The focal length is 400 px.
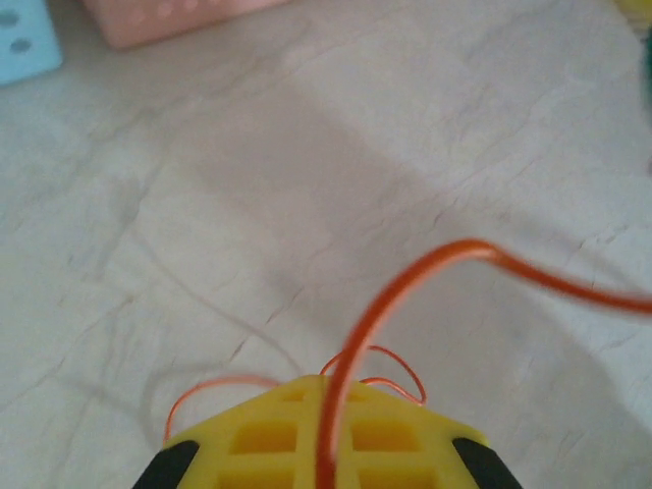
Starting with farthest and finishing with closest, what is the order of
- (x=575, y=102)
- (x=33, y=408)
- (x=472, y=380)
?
(x=575, y=102) → (x=472, y=380) → (x=33, y=408)

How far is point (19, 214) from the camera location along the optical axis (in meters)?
0.18

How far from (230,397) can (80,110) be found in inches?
6.21

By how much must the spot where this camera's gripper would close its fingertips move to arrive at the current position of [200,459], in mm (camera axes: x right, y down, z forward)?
(-18, -4, -34)

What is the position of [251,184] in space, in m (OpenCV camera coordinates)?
(-0.037, -0.032, 0.213)

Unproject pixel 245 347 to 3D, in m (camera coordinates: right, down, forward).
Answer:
(-0.036, 0.048, 0.190)

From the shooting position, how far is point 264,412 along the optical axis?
72 mm

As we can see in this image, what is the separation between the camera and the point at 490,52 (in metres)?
0.30

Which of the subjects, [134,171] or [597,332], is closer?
[134,171]

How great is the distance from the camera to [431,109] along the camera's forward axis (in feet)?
0.87

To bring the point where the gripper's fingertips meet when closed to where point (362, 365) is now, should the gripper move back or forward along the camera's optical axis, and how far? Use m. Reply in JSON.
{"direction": "forward", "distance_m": 0.112}

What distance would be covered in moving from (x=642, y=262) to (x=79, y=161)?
36.6cm

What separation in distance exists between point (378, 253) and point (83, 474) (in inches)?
6.61

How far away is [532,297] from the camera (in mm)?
248

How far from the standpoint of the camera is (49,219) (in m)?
0.18

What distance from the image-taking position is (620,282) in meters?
0.28

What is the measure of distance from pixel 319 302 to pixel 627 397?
209mm

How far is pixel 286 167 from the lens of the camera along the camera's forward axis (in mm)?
222

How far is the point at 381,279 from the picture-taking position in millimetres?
221

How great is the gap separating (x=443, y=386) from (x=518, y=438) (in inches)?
2.08

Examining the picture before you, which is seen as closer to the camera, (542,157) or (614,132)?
(542,157)

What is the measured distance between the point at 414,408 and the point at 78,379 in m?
0.15

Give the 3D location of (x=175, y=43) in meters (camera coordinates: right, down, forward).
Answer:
(-0.081, -0.114, 0.222)

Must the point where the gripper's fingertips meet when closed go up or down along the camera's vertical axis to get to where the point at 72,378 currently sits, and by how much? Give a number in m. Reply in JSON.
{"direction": "down", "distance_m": 0.020}

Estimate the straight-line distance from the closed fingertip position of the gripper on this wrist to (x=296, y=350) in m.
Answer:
0.11

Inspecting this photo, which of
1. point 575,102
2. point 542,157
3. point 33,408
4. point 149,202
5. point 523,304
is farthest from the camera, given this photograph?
point 575,102

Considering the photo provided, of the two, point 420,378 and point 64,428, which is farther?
point 420,378
